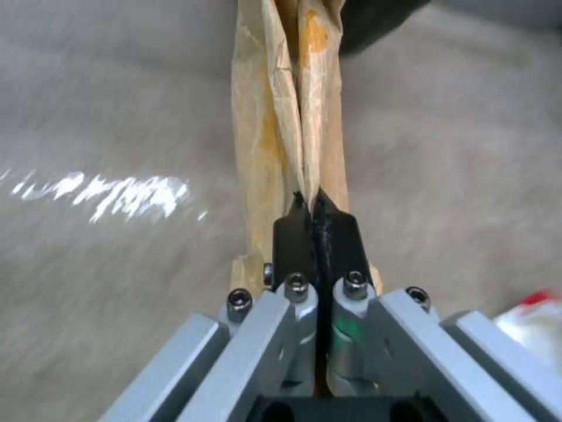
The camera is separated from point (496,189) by 50 cm.
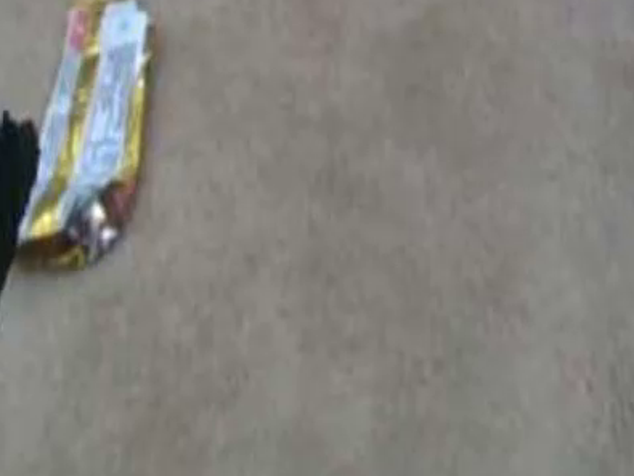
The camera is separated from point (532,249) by 44 cm.
